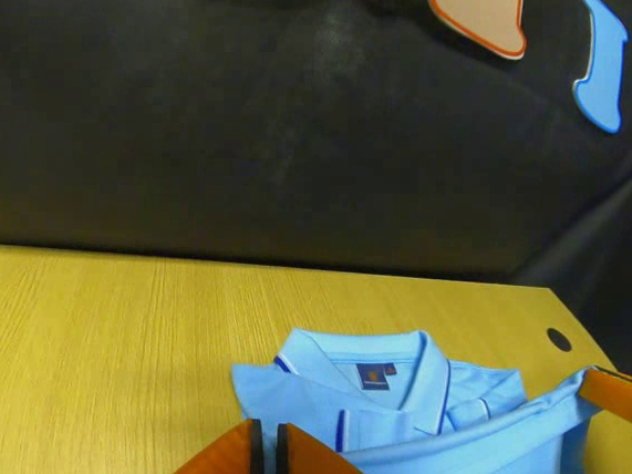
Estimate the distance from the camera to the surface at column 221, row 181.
290 millimetres
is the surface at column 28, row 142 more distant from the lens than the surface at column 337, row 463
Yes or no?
yes
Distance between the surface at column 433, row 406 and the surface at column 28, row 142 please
407 millimetres
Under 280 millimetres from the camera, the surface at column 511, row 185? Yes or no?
no
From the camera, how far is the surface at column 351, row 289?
380 millimetres
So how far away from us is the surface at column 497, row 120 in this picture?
321 millimetres
